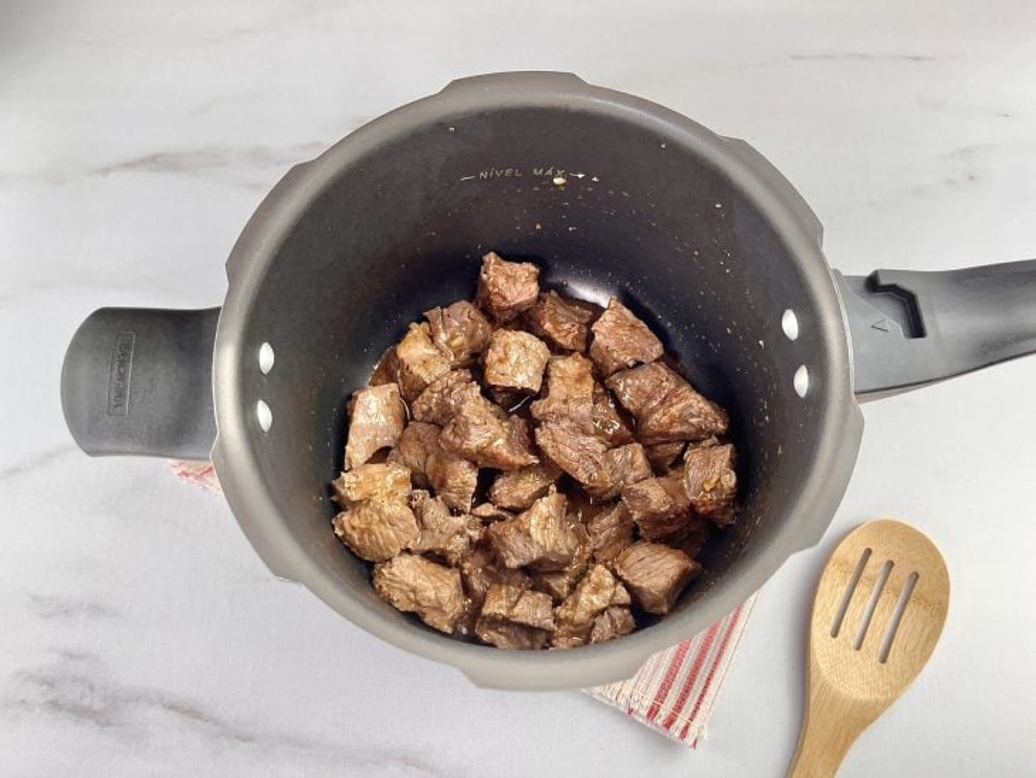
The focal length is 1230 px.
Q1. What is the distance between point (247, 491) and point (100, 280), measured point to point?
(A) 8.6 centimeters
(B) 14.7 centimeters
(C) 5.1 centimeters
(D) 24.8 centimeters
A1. D

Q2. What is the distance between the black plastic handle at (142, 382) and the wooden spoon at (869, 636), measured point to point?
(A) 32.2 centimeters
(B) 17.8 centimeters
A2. A

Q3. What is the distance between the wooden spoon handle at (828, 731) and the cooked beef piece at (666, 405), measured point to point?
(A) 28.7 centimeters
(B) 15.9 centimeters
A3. B

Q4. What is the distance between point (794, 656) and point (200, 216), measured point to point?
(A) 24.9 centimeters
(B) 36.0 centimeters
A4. B

